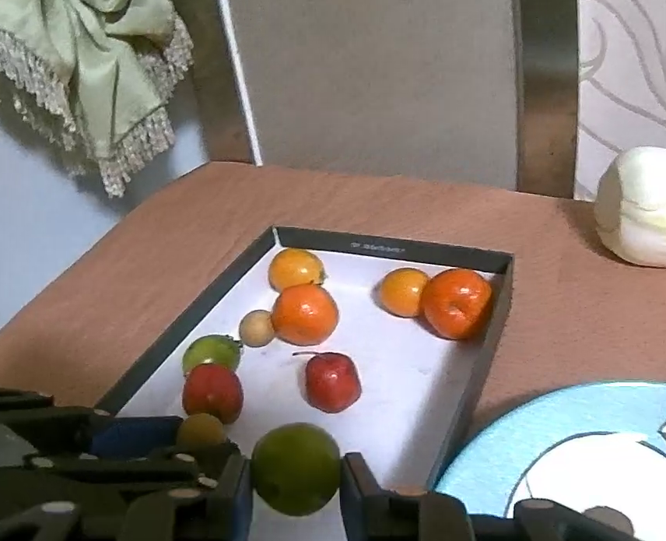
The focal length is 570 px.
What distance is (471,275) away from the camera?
1.090 ft

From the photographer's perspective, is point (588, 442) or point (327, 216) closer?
point (588, 442)

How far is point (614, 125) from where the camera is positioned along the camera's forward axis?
0.522m

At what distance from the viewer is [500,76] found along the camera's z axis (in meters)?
0.488

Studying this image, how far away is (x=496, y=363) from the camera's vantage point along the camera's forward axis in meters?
0.324

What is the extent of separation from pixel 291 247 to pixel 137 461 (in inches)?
9.85

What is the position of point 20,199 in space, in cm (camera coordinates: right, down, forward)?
(-36.2, -9.0, 60.4)

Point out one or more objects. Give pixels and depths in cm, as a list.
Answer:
- round green fruit [295,467]: 13.5 cm
- blue plate [640,425]: 24.9 cm

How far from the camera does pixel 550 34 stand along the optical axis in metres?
0.441

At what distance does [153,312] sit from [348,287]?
145mm

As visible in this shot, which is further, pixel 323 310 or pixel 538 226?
pixel 538 226

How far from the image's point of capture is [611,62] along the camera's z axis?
1.602 feet

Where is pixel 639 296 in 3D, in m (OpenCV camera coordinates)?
(0.210, 0.013, 0.358)

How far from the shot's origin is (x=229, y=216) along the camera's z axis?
527 mm

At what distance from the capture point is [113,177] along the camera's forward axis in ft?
1.824

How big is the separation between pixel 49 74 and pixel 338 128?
11.23 inches

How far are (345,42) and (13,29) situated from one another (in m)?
0.302

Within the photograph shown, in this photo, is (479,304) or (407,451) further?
(479,304)
